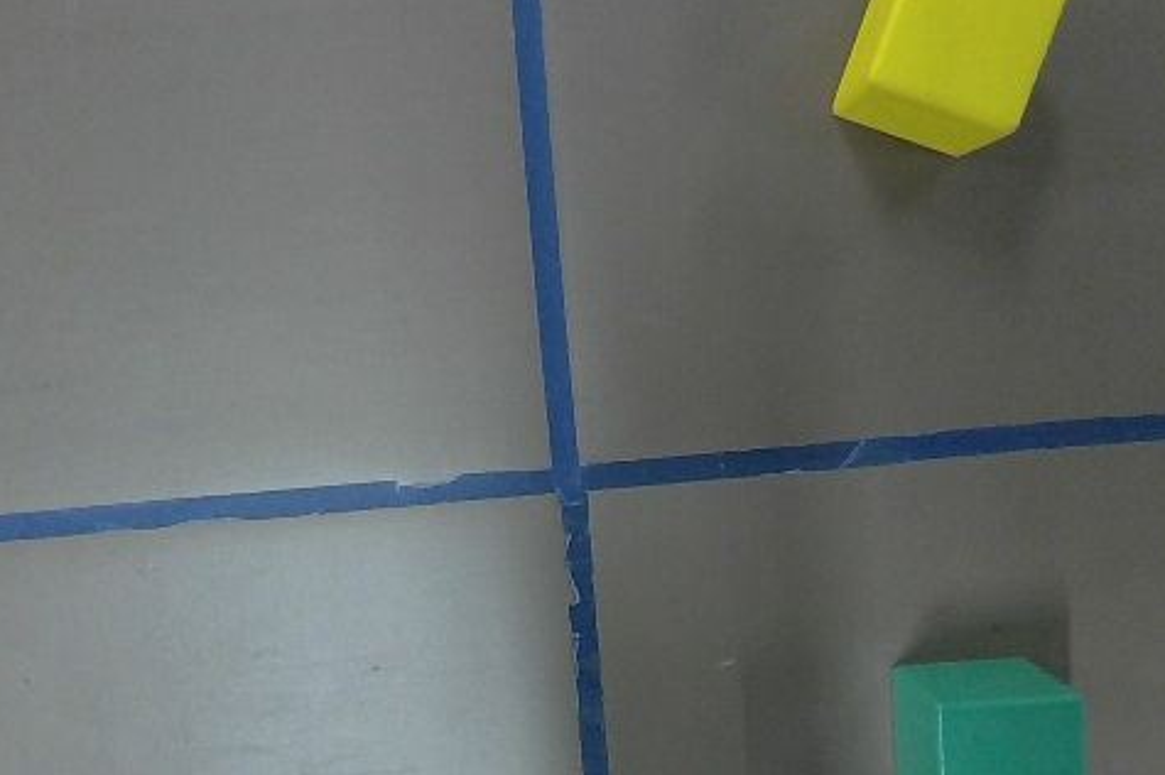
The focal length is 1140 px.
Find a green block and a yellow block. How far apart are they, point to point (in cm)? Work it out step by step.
Green block: pixel (994, 749), depth ≈ 37.1 cm
Yellow block: pixel (952, 42), depth ≈ 34.6 cm
Gap in the image plane ≈ 22.2 cm
Depth gap = 37.1 - 34.6 = 2.5 cm
Straight-line distance = √(gap in the image plane² + depth gap²) = √(22.2² + 2.5²) = 22.3 cm
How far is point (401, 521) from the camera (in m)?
0.41
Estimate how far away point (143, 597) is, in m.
0.42
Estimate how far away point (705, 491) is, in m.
0.41
